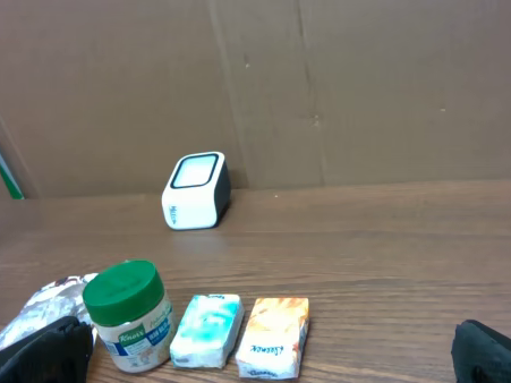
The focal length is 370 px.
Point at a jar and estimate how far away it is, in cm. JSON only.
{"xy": [125, 295], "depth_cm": 31.0}
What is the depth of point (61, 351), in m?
0.082
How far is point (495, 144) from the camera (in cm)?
54.2
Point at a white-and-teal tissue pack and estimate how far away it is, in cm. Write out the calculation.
Pixel: (203, 345)
Edges: (195, 367), (218, 295)
Apparent size = √((218 − 195)² + (367 − 295)²) = 76 px
Actual size ≈ 7.2 cm
Depth = focal length × actual size ÷ apparent size = 370 × 7.2 ÷ 76 = 35.1 cm
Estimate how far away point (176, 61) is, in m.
0.644
